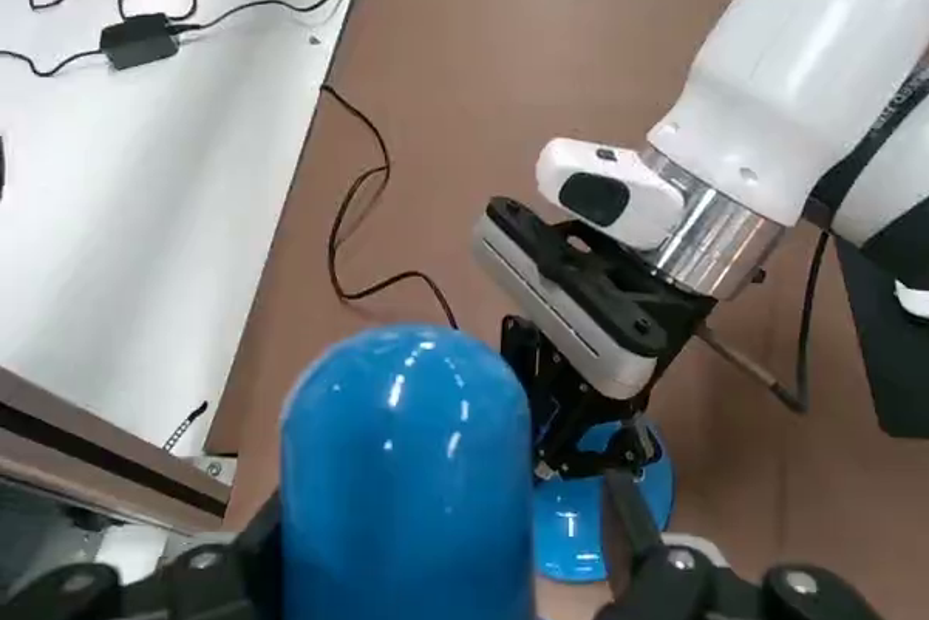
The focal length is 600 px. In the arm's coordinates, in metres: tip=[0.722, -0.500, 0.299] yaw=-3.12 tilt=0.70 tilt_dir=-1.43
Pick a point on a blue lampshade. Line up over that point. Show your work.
Blue lampshade: pixel (407, 470)
Spot straight below the gripper: (465, 487)
Gap right in the picture: about -0.001 m
Gap up in the picture: about -0.010 m (measured parallel to the ground, though from here the point appears above the landing spot)
Picture right, in the arm's axes = (cos(yaw), sin(yaw)) = (cos(-3.12), sin(-3.12)) = (-1.000, -0.022)
Picture up, in the arm's axes = (-sin(yaw), cos(yaw)) = (0.022, -1.000)
Move = gap right * picture right + gap up * picture up = -0.001 * (-1.000, -0.022) + (-0.010) * (0.022, -1.000) = (0.001, 0.010) m
Target = tip + move = (0.722, -0.500) + (0.001, 0.010) = (0.723, -0.490) m
Length of the move = sqrt(0.001^2 + 0.010^2) = 0.010 m
Lined up already (within 0.02 m)? 0.010 < 0.02, so yes
